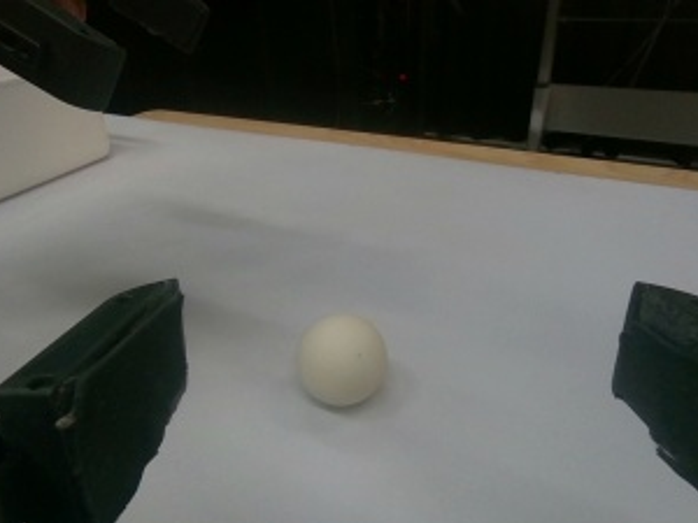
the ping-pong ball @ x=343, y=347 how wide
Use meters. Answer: 0.037 m
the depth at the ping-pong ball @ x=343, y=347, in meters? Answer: 0.205 m
